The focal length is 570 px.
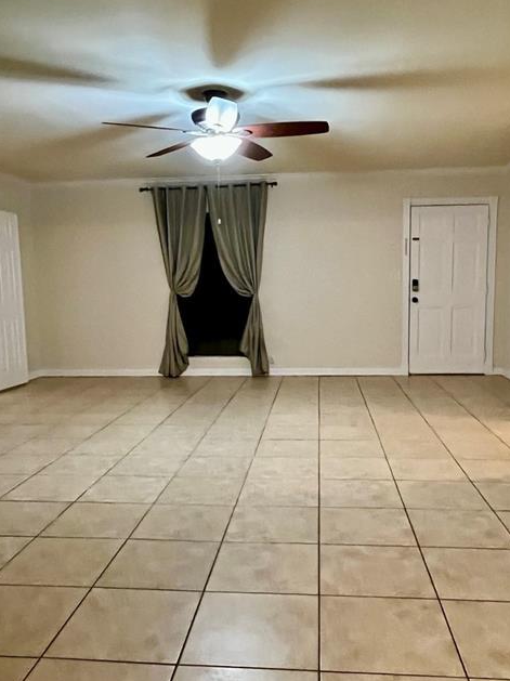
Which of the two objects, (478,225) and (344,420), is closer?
(344,420)

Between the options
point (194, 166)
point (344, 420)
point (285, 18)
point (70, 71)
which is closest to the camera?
point (285, 18)

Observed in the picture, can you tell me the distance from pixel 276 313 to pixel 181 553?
4581 millimetres

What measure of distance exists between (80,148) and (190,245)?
1864 millimetres

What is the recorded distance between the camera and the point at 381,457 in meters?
3.70

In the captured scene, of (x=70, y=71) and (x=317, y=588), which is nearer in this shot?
(x=317, y=588)

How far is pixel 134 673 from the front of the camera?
172 centimetres

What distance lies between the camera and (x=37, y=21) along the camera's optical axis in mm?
2718

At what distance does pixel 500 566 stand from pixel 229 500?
1369mm

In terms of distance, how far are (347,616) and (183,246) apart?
5341mm

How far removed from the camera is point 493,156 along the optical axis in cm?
587

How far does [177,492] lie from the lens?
10.5 ft

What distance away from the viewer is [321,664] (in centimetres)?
174

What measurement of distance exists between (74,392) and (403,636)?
497cm

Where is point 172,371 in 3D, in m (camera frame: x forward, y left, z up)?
(6.93, 1.00, -0.38)

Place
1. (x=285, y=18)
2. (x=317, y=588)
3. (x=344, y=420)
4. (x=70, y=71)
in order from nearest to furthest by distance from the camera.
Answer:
(x=317, y=588) → (x=285, y=18) → (x=70, y=71) → (x=344, y=420)

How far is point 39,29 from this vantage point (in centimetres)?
280

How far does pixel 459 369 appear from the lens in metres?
6.75

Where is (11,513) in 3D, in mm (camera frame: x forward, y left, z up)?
(2930, 1258, -895)

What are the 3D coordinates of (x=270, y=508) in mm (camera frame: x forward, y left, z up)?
(2932, -78, -868)

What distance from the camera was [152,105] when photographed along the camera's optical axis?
396 cm

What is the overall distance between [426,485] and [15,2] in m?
3.10

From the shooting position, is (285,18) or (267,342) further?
(267,342)
